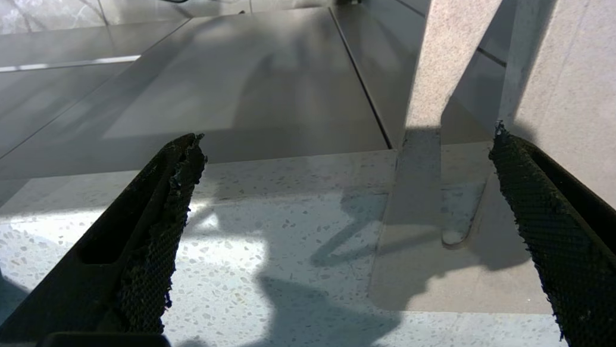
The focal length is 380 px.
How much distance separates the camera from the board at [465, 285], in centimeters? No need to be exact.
Depth: 22 cm.

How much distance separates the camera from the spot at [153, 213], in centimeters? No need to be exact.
Depth: 9 cm.

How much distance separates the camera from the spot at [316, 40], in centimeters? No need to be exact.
Depth: 56 cm.

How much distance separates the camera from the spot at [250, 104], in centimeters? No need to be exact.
Depth: 36 cm.

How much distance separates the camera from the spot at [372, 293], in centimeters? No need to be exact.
Depth: 23 cm.

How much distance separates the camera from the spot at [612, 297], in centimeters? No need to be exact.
Depth: 7 cm.

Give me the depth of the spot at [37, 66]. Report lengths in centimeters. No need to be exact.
Looks like 56 cm.

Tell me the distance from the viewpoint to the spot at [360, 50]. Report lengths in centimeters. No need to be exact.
Around 49 cm.

